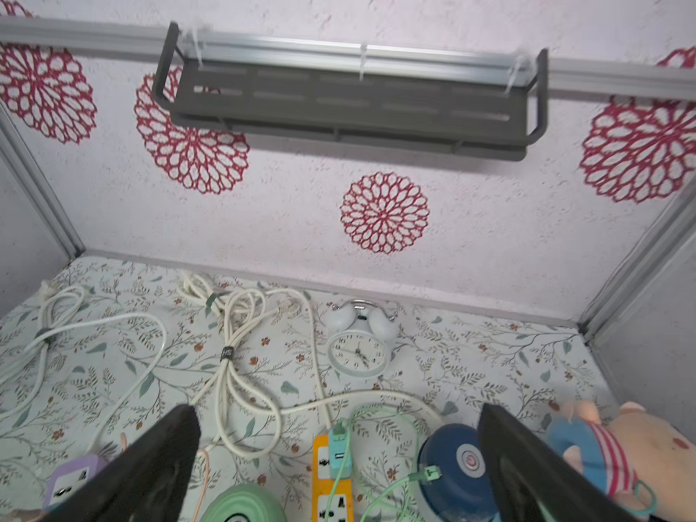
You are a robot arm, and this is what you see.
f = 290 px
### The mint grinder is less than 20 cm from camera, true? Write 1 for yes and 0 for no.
0

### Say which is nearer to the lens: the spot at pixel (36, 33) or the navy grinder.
navy grinder

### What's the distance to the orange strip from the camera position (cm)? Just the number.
35.9

